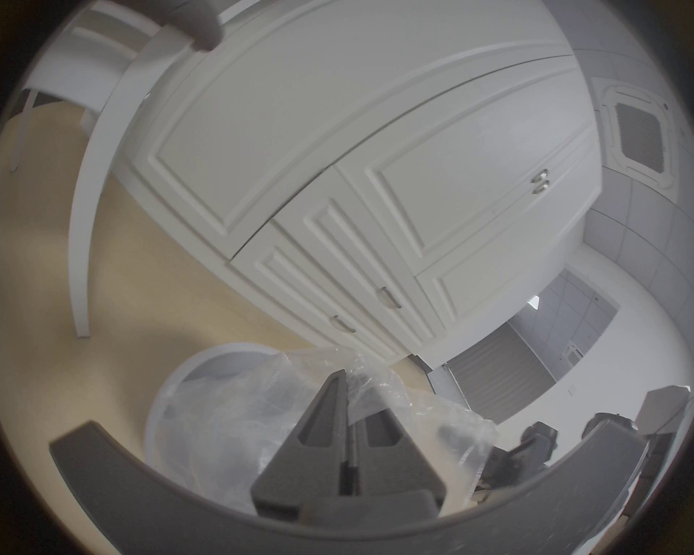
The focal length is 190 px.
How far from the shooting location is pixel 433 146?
14.38 inches

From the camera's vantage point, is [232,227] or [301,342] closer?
[232,227]

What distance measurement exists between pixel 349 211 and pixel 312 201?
3.48 inches

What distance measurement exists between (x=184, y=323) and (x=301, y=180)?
41.0 centimetres

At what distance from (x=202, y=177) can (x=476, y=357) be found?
24.340 feet

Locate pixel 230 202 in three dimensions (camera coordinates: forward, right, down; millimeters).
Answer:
(376, -271, -177)

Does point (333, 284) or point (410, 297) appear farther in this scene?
point (410, 297)

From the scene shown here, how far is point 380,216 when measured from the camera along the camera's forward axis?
447mm

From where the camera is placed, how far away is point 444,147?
367 mm

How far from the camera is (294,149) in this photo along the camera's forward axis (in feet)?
1.115

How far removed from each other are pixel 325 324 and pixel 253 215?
40.3cm

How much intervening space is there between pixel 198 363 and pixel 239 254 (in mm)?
379

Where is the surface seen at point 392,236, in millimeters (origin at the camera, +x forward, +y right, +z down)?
(481, 121, -109)

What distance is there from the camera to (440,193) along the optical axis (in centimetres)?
43.3

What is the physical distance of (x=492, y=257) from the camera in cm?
57.5

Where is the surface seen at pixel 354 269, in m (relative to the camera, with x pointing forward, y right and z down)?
(0.506, 0.019, -0.024)

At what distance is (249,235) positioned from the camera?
0.427 metres

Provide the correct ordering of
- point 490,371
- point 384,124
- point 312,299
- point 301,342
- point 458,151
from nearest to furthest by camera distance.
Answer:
point 384,124 < point 458,151 < point 312,299 < point 301,342 < point 490,371

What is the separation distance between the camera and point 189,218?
37.5 cm

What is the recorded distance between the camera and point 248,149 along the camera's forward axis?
32.2 centimetres

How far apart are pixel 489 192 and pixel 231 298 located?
821 mm

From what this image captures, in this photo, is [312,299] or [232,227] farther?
[312,299]

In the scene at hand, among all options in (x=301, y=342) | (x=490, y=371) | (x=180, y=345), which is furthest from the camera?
(x=490, y=371)
